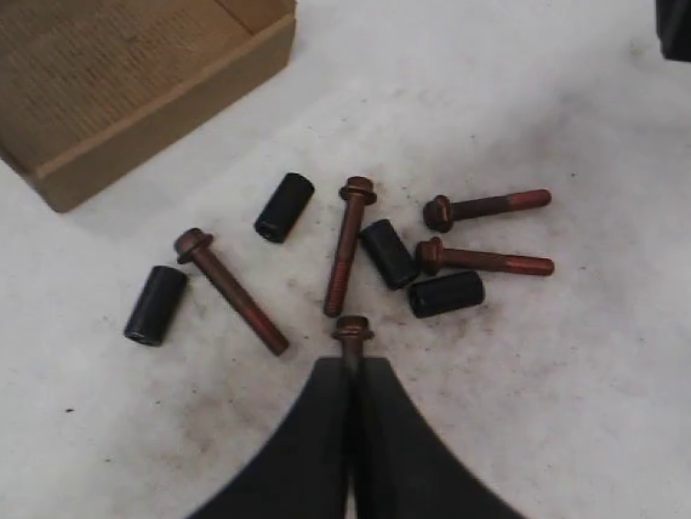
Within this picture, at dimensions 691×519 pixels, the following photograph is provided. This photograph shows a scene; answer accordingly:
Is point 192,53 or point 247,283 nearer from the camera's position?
point 247,283

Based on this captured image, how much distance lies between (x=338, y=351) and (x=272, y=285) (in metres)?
0.046

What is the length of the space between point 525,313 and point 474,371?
43 mm

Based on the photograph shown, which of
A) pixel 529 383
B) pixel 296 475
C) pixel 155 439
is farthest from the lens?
pixel 529 383

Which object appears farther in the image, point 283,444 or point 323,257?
point 323,257

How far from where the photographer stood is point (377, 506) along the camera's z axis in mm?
76

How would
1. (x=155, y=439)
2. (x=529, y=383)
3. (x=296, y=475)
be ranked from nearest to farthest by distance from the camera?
1. (x=296, y=475)
2. (x=155, y=439)
3. (x=529, y=383)

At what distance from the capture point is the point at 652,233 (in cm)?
34.3

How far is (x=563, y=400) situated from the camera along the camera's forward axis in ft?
0.978

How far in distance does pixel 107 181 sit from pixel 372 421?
246 millimetres

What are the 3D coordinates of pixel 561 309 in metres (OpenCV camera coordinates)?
(0.113, 0.026, 0.316)

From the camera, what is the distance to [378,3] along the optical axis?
0.373 metres

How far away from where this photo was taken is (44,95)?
30.9cm

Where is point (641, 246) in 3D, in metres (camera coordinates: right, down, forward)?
(0.165, -0.007, 0.339)

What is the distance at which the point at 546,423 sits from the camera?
293 millimetres

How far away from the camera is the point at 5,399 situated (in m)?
0.256

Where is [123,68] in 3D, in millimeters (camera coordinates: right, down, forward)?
(-121, -104, 323)

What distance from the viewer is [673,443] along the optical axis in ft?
0.984

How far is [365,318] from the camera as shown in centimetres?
28.4

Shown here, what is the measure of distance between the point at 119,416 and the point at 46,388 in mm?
33

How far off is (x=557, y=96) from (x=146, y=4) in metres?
0.251

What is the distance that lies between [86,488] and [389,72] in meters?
0.266

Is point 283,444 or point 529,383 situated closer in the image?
point 283,444
